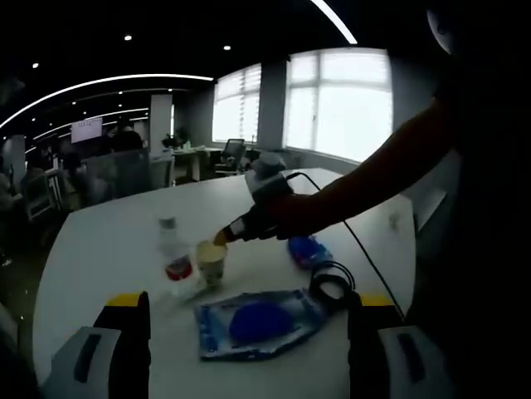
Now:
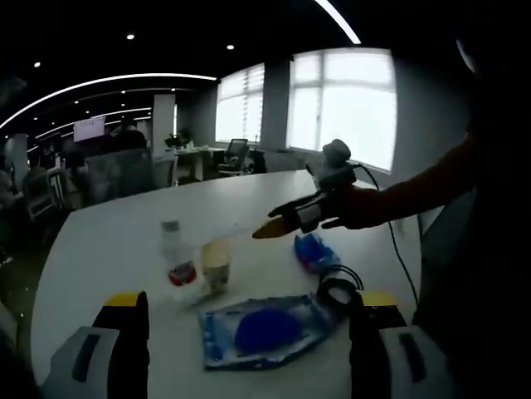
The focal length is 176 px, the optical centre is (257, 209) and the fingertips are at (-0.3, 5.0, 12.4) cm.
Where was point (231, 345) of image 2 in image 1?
[225, 337]
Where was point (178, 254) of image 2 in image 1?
[175, 250]
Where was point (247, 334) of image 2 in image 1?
[241, 326]
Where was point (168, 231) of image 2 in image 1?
[166, 228]
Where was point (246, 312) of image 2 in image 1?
[240, 305]
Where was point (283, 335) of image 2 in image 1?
[275, 328]
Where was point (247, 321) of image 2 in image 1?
[241, 314]
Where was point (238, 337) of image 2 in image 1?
[232, 329]
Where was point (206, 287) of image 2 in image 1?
[201, 282]
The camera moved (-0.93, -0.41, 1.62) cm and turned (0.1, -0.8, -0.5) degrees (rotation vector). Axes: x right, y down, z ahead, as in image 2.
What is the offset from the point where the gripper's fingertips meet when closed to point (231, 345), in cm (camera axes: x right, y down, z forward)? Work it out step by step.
Same point in image 1: (225, 337)
Lens distortion: too large to triangulate
Estimated depth ~ 20.8 cm
Right of the camera ~ -3.9 cm
Down from the camera ~ 20.8 cm
From the fingertips = (right, down, depth) - fingertips = (-3.9, 20.8, 20.8) - (-0.3, 5.0, 12.4) = (-3.6, 15.8, 8.4) cm
Between the fingers? no
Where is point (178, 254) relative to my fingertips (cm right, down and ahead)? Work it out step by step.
Same point in image 1: (175, 250)
Lens distortion: small
Corrected for the turn = (175, 250) rotated by (-0.1, 0.8, 0.5) degrees = (178, 249)
Parallax in y = 249 - 254 = -5 px, too small to triangulate
Estimated depth ~ 23.9 cm
Right of the camera ~ -11.7 cm
Down from the camera ~ 6.7 cm
From the fingertips = (right, down, depth) - fingertips = (-11.7, 6.7, 23.9) - (-0.3, 5.0, 12.4) = (-11.4, 1.7, 11.5) cm
Between the fingers? no
